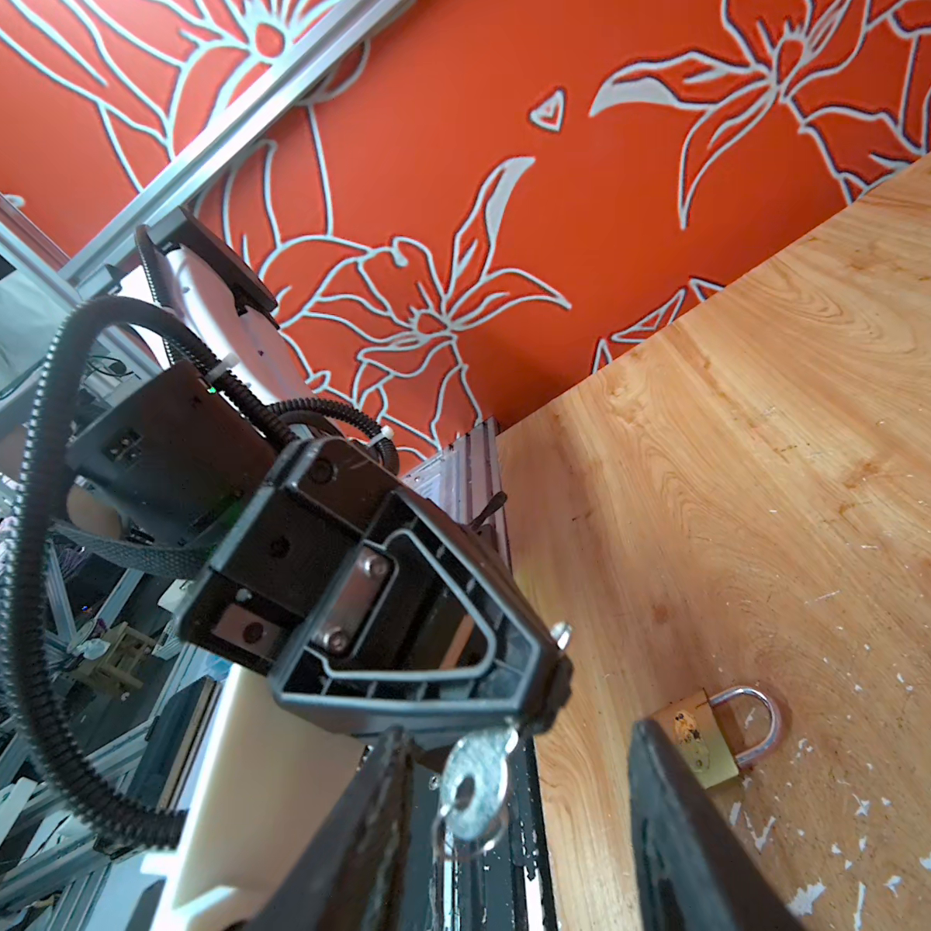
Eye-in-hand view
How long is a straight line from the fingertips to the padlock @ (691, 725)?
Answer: Approximately 10 inches
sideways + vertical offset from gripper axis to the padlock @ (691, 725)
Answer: 4 inches right / 7 inches down
